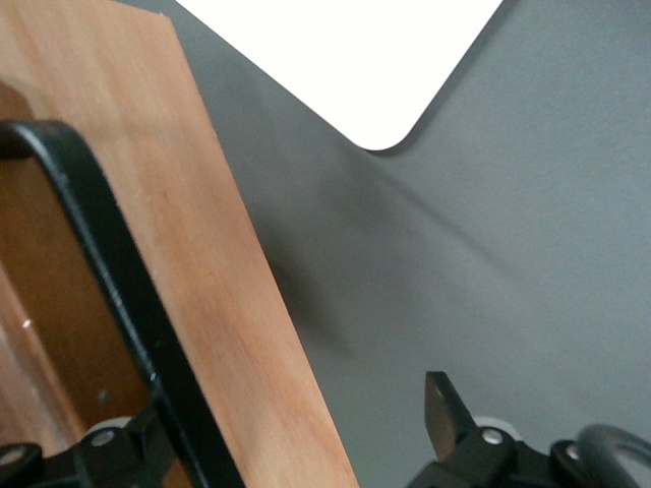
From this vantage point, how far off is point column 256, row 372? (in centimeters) 18.3 centimeters
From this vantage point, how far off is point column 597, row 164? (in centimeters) 27.8 centimeters
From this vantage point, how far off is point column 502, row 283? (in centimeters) 33.0 centimeters
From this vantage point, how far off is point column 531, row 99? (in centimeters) 28.3 centimeters
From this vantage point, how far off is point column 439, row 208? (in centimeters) 33.4 centimeters
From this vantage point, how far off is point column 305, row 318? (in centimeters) 43.0 centimeters
